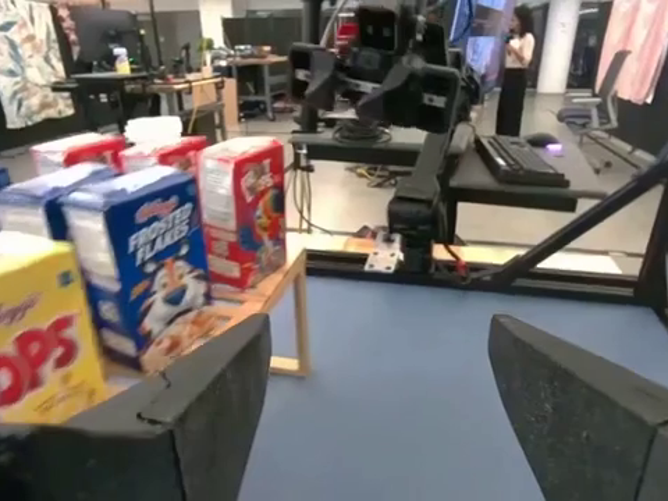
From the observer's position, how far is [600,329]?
623 millimetres

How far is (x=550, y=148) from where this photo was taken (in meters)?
1.364

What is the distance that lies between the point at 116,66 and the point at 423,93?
4.263m

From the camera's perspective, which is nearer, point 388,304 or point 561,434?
point 561,434

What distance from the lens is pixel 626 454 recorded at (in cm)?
6.2

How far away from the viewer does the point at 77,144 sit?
0.408 m

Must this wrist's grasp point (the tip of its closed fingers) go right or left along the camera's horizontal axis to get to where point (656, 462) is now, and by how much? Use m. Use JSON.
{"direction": "right", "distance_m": 0.030}

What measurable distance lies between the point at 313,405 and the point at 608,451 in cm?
46.6

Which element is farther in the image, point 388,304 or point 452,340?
point 388,304

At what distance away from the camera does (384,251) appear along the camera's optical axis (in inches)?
32.17

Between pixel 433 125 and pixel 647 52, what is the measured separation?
5.047 metres

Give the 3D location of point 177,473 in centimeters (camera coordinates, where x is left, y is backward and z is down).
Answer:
(2.1, -6.1, 3.0)

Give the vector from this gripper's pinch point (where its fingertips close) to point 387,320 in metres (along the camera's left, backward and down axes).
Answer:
(-0.066, -0.546, 0.082)

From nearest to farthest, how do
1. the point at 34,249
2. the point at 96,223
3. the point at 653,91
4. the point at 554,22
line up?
the point at 34,249, the point at 96,223, the point at 653,91, the point at 554,22

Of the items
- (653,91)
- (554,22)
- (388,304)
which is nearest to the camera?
(388,304)

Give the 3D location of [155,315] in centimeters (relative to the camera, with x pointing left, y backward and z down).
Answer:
(11.6, -29.3, 4.2)

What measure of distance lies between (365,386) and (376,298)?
20.3 centimetres

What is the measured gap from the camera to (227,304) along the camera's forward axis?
38.5 centimetres

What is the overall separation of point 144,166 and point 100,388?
197mm

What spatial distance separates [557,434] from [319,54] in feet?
1.462

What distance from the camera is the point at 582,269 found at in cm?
77.2

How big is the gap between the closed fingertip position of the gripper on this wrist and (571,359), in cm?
4.3

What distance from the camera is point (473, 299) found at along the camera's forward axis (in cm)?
70.3

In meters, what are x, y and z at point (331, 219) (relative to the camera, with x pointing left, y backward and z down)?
(0.014, -3.124, -0.216)

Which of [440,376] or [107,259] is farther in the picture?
[440,376]

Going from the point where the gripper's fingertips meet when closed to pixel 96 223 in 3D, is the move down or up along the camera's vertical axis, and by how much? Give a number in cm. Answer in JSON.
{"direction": "up", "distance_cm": 3.5}

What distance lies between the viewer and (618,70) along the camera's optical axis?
4.526 meters
